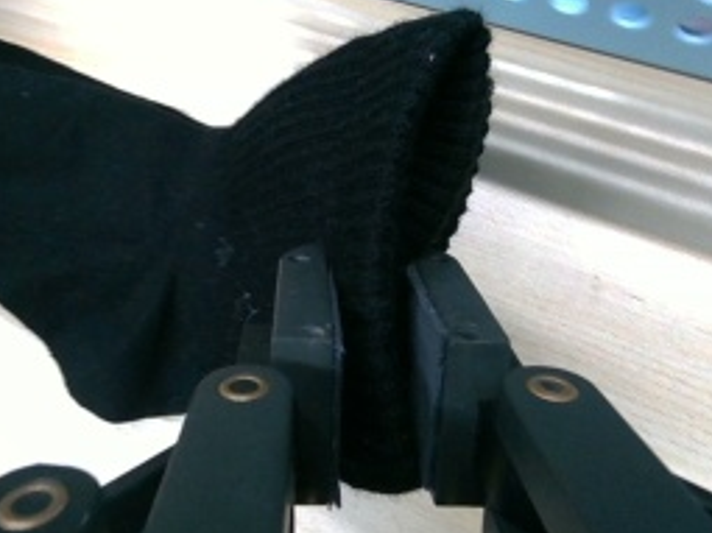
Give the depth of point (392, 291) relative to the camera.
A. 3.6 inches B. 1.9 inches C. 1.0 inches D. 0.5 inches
A.
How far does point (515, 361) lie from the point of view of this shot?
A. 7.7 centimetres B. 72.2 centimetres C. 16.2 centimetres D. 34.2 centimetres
A.
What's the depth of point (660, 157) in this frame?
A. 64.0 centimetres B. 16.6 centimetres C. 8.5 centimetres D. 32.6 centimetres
B.
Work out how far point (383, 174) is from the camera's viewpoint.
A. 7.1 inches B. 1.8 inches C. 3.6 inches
C.
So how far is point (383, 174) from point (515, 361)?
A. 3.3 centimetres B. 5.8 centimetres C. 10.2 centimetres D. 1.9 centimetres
A.
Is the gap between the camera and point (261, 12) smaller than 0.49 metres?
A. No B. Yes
B.
